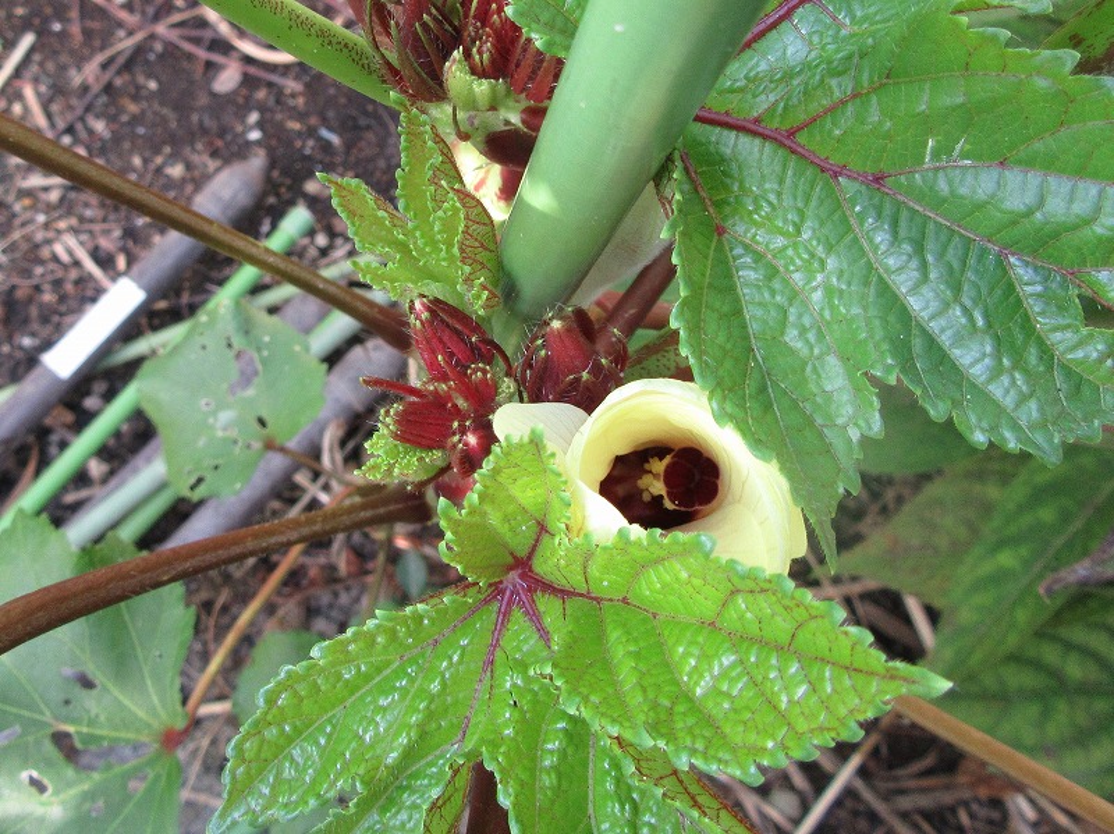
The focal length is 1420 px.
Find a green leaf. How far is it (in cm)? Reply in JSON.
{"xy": [710, 655], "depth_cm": 32.6}
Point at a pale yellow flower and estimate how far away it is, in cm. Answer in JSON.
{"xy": [657, 437], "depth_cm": 39.9}
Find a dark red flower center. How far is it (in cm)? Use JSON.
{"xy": [662, 485], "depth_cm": 39.8}
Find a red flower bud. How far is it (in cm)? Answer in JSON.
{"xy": [570, 362], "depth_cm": 38.7}
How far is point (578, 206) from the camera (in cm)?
34.3
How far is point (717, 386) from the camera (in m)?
0.35
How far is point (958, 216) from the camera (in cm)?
36.6
